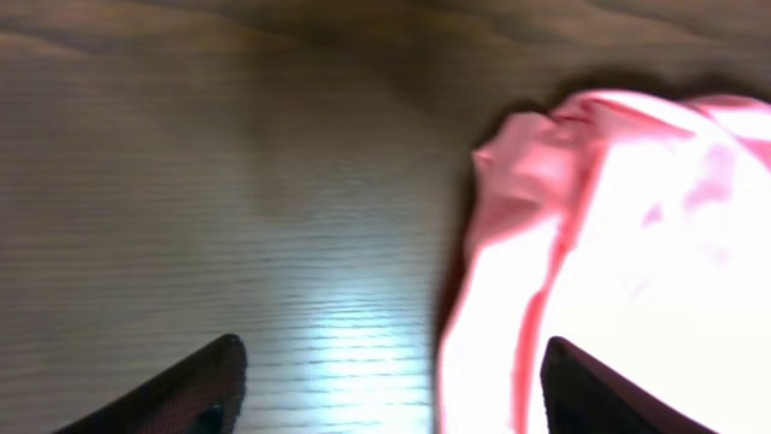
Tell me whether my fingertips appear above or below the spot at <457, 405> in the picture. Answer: above
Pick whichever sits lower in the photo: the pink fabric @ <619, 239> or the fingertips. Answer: the fingertips
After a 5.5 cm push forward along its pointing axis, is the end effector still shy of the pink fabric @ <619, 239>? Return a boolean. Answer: true
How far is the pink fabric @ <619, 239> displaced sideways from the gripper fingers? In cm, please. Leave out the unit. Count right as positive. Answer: +9.6
